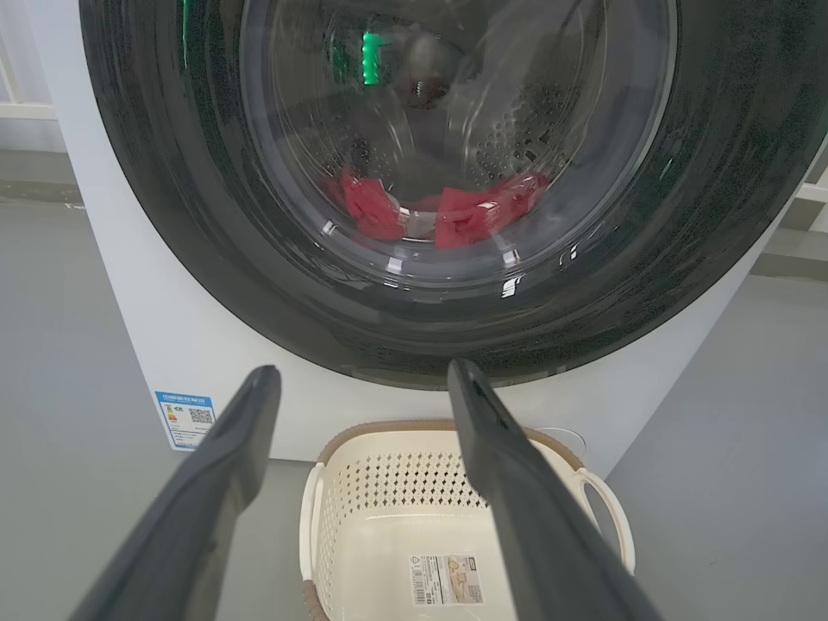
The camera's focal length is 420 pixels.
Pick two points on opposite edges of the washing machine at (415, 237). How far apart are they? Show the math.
Real size ≈ 51.5 cm
Edge pixels: (96, 237), (764, 237)
Size in pixels = 764 − 96 = 668 px
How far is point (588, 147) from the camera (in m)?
0.331
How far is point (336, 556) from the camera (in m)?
0.466
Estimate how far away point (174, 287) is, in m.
0.388
